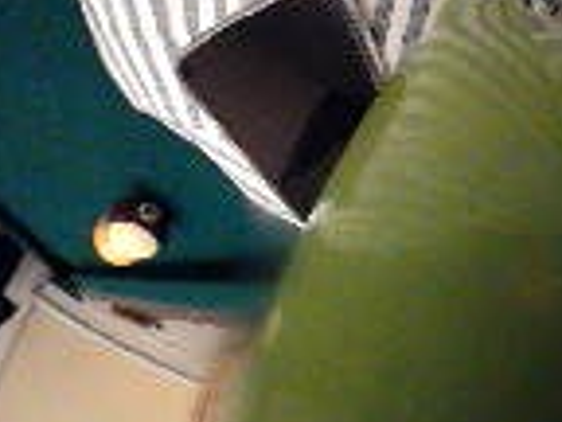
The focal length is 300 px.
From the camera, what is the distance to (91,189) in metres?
0.322

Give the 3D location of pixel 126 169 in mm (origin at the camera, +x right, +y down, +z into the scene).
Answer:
(-140, -34, 261)

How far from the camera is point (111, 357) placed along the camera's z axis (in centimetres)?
223.1

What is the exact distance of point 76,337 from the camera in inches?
85.11

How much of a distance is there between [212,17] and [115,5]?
0.049m

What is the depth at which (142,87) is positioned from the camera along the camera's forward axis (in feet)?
0.482

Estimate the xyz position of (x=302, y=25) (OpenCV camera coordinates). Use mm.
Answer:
(5, -63, 91)

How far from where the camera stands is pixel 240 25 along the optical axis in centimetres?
9.7

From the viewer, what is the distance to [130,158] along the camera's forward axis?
0.802 feet

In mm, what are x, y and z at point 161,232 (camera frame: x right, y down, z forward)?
(-112, 21, 280)

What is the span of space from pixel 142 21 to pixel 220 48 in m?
0.041

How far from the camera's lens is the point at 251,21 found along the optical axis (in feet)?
0.312

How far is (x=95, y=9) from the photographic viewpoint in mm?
112

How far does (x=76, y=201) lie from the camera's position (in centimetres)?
36.8

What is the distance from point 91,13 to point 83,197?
28.7 cm
